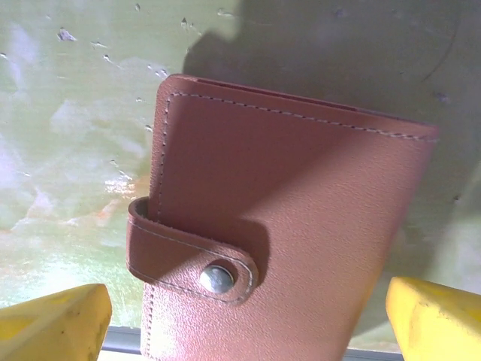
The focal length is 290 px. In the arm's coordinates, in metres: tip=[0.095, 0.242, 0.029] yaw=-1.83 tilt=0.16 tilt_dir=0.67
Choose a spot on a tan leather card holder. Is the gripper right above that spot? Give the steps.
Tan leather card holder: pixel (278, 248)
Spot straight below the gripper: (248, 295)
Offset right in the picture ≈ 0.009 m
Offset up in the picture ≈ 0.020 m
Picture right, in the arm's axes = (cos(yaw), sin(yaw)) = (cos(-1.83), sin(-1.83)) = (-0.256, -0.967)
Picture up, in the arm's axes = (-sin(yaw), cos(yaw)) = (0.967, -0.256)
Move = offset right × picture right + offset up × picture up = 0.009 × (-0.256, -0.967) + 0.020 × (0.967, -0.256) = (0.017, -0.014) m
Target = tip + move = (0.095, 0.242) + (0.017, -0.014) = (0.112, 0.228) m
Distance to move = √(0.017² + (-0.014)²) = 0.022 m
Lined up (within 0.02 m)? 0.022 ≥ 0.02, so no
